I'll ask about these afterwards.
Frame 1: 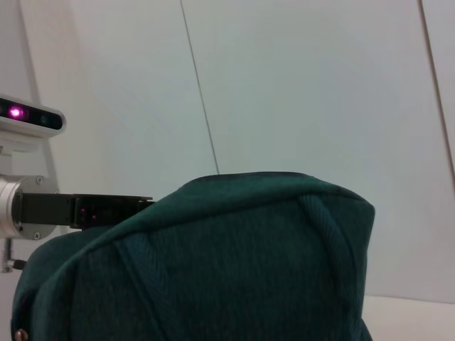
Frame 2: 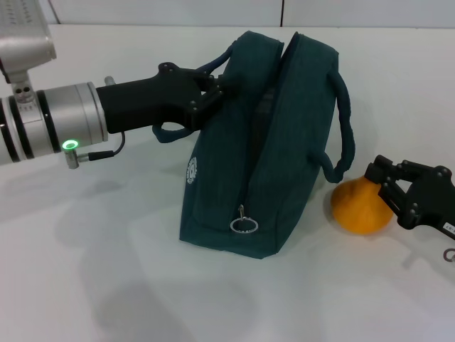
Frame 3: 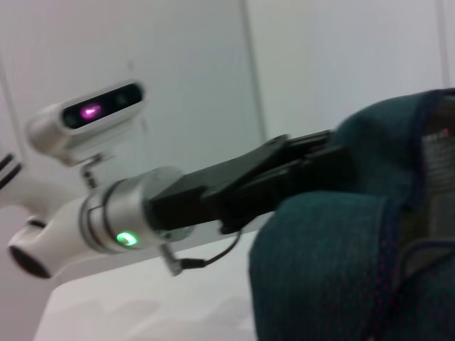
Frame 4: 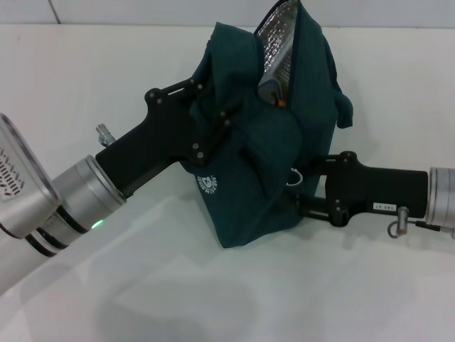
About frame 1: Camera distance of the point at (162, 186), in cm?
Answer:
85.0
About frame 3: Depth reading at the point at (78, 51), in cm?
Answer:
87.5
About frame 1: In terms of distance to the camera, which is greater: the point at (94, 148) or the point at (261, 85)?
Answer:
point at (94, 148)
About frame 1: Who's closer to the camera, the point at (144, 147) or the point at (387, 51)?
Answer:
point at (387, 51)
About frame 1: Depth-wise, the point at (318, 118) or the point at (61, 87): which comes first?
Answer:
point at (318, 118)
